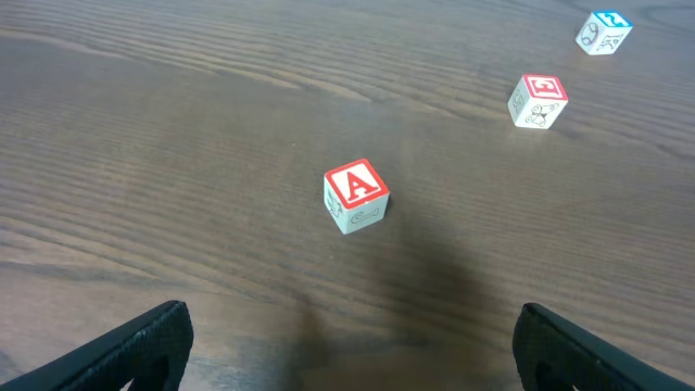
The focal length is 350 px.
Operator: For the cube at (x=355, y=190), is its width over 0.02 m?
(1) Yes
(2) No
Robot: 1
